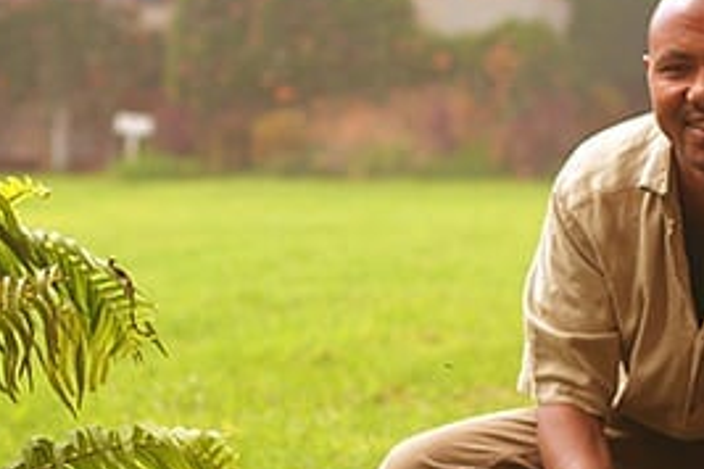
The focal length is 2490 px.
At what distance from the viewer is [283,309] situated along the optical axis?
12.2 meters

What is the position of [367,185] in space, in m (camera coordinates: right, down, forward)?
(0.16, -0.50, 25.68)

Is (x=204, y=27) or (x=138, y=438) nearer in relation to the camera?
(x=138, y=438)

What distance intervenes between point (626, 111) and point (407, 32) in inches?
110

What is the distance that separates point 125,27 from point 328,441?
23.7 metres

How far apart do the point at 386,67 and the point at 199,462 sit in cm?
2636

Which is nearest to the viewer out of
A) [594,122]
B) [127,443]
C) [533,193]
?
[127,443]

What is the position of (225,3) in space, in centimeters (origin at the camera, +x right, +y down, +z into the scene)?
(-156, -284, 3074)

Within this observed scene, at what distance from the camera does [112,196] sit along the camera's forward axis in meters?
23.3

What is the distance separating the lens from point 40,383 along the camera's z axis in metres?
9.72

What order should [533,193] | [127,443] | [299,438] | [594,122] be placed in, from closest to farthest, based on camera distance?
[127,443], [299,438], [533,193], [594,122]

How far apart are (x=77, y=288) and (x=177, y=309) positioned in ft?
27.7

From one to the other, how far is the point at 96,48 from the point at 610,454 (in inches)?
1054

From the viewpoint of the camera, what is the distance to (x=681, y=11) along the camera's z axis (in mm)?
3987

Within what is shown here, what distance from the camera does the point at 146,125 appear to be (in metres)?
27.2

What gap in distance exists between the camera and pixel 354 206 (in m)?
21.2

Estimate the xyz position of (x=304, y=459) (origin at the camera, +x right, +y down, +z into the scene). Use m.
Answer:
(-0.14, 0.67, 7.39)

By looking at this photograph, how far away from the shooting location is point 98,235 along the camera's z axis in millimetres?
17644

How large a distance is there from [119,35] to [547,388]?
27.1 m

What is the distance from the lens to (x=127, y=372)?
32.8 ft

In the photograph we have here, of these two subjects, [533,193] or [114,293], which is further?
[533,193]

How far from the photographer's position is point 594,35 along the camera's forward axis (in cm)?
3031

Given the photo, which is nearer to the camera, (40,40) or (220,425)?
(220,425)
